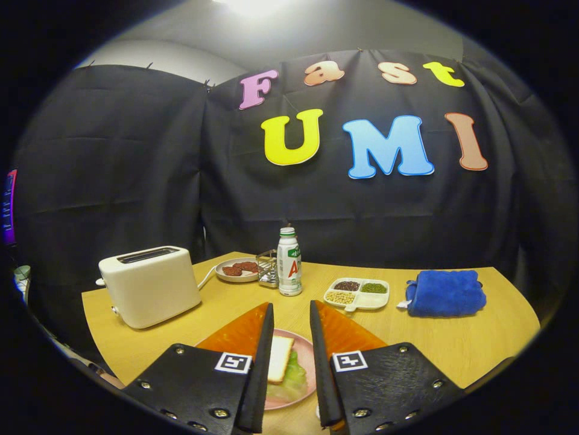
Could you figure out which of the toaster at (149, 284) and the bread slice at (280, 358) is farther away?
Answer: Probably the toaster.
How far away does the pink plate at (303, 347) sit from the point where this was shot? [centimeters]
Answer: Close to 24.5 cm.
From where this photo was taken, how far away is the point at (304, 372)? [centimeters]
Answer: That's 19.1 cm.
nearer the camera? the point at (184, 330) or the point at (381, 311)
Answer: The point at (184, 330) is closer to the camera.
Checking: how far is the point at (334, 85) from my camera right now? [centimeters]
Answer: I'd estimate 74.0 cm.
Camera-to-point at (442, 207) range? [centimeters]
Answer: It's 58.9 cm away.
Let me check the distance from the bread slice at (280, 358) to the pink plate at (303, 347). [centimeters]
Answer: Estimated: 5.0 cm.
